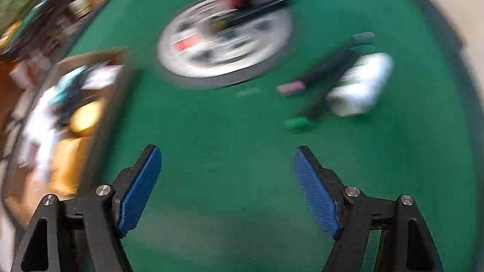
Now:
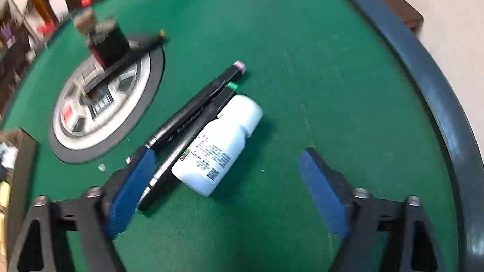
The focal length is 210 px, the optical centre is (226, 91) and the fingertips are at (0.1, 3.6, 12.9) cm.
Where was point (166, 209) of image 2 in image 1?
[318, 129]
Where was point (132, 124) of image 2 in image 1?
[281, 59]
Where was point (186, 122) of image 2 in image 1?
[336, 66]
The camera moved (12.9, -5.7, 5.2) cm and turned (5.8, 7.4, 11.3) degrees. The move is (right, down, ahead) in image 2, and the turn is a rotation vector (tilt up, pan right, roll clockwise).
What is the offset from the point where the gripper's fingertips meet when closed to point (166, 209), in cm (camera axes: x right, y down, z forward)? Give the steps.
Match in image 1: (318, 129)
Lens distortion: too large to triangulate
Estimated depth ≈ 15.2 cm
Right of the camera ≈ -5.1 cm
Down from the camera ≈ 9.9 cm
From the fingertips = (right, down, depth) - fingertips = (-5.1, 9.9, 15.2) - (0.1, 3.6, 12.9) = (-5.2, 6.3, 2.3) cm
Is that point where the fingertips would close? no
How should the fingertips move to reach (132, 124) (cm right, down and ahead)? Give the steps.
Match in image 1: (281, 59)
Lens distortion: too large to triangulate
Estimated depth ≈ 21.4 cm
Right of the camera ≈ -10.4 cm
Down from the camera ≈ 3.6 cm
From the fingertips = (right, down, depth) - fingertips = (-10.4, 3.6, 21.4) - (0.1, 3.6, 12.9) = (-10.5, 0.0, 8.5) cm
Is that point where the fingertips would close? no
